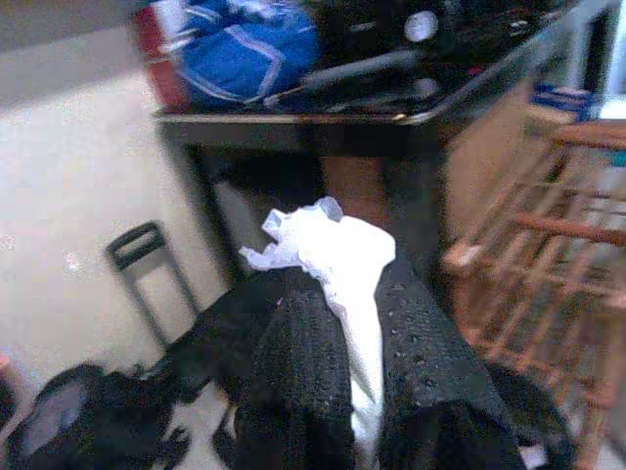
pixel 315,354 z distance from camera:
6.2 centimetres
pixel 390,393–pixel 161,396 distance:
105.0 centimetres
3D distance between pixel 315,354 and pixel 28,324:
105.5 centimetres
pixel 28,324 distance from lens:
87.1 centimetres
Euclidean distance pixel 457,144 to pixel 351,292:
61.3 centimetres
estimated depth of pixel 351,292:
7.0 centimetres
